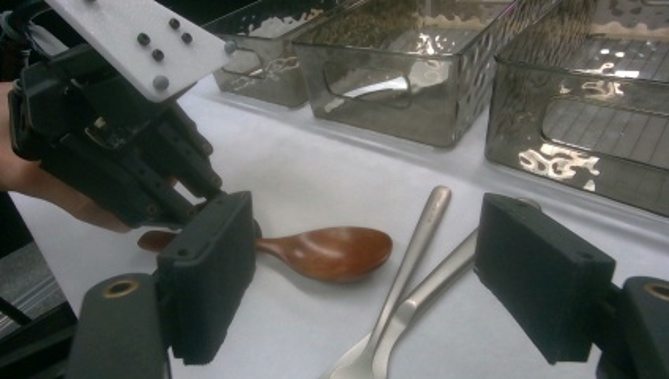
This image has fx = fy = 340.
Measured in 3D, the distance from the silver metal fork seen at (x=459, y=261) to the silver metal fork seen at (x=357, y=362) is 78 mm.
